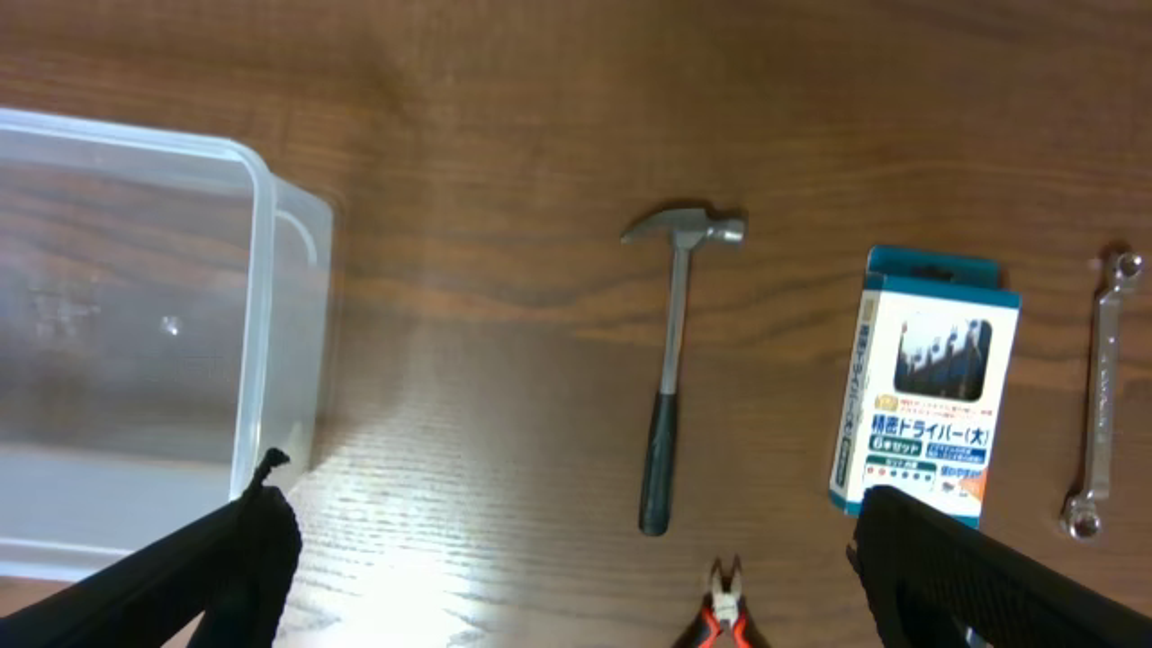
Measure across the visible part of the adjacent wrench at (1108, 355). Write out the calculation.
True size ≈ 16.6 cm
Opposite edges: (1080, 539), (1125, 253)
Apparent size = √((1125 - 1080)² + (539 - 253)²) = 290 px
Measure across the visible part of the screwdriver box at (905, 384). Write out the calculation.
True size ≈ 7.9 cm
Opposite edges: (849, 375), (1000, 401)
Apparent size = √((1000 - 849)² + (401 - 375)²) = 153 px
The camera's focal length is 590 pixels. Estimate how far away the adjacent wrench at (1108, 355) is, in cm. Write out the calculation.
Distance from the camera = focal length × true size / apparent size = 590 × 16.6 / 290 = 33.8 cm
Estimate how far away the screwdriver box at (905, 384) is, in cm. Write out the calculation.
Distance from the camera = focal length × true size / apparent size = 590 × 7.9 / 153 = 30.5 cm
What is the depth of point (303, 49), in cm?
32.0
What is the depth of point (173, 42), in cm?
32.0
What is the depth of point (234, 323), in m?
0.33
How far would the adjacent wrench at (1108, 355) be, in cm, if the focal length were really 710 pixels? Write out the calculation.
Distance from the camera = focal length × true size / apparent size = 710 × 16.6 / 290 = 40.6 cm
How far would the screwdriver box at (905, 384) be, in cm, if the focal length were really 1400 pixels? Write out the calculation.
Distance from the camera = focal length × true size / apparent size = 1400 × 7.9 / 153 = 72.3 cm
